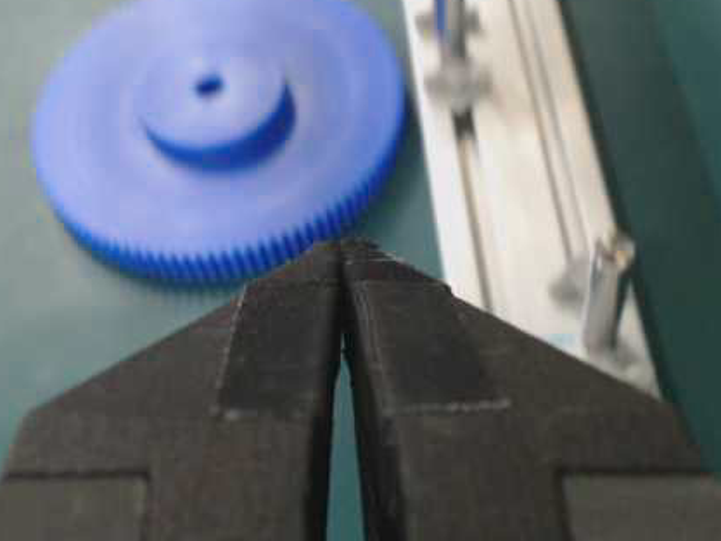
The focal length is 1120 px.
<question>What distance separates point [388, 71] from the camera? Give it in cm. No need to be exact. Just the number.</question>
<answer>44</answer>
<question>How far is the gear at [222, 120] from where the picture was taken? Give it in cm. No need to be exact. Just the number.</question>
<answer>42</answer>
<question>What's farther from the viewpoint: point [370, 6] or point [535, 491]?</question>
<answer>point [370, 6]</answer>
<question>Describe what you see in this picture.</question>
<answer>Dark gripper fingers are in front of a blue gear and a silvery metal rail with upright posts, all over a green surface.</answer>
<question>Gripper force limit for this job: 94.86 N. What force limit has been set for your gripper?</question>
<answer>94.86 N</answer>
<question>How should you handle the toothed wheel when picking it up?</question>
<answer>Grip it by the raised hub in the middle so the teeth around its edge aren't damaged.</answer>
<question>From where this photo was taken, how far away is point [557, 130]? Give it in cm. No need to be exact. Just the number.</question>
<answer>42</answer>
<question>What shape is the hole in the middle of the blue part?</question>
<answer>Round</answer>
